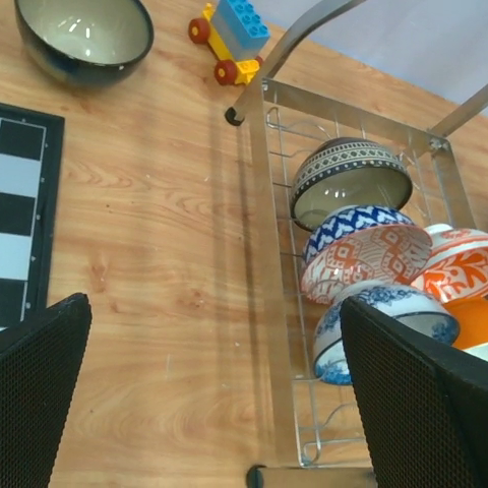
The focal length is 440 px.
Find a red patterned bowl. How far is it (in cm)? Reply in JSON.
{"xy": [382, 253], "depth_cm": 42.3}
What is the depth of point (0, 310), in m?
0.309
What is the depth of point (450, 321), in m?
0.337
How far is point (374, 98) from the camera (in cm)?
66.8
